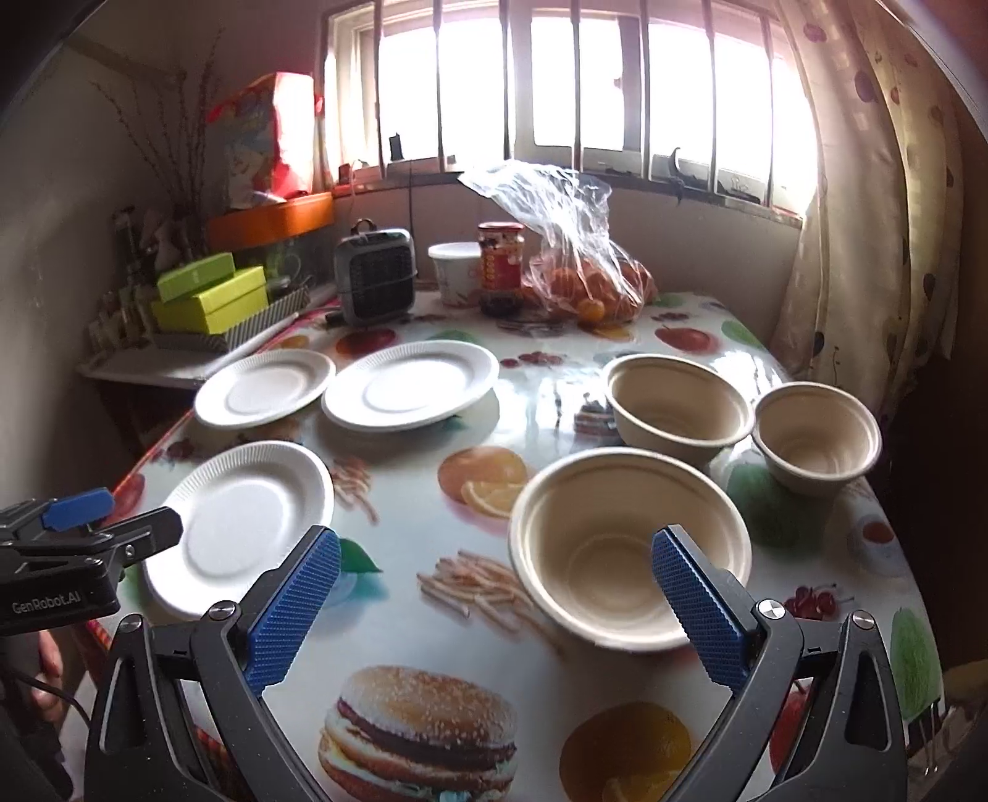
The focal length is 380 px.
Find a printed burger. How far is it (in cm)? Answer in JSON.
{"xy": [402, 733], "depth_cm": 13.2}
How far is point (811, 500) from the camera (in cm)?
22.9
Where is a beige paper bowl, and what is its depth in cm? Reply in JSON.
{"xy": [585, 522], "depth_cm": 22.6}
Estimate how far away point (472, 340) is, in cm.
46.6
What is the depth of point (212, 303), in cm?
48.2
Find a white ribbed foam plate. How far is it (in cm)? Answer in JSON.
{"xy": [409, 385], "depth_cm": 37.6}
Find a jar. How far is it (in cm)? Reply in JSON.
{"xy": [502, 243], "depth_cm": 47.4}
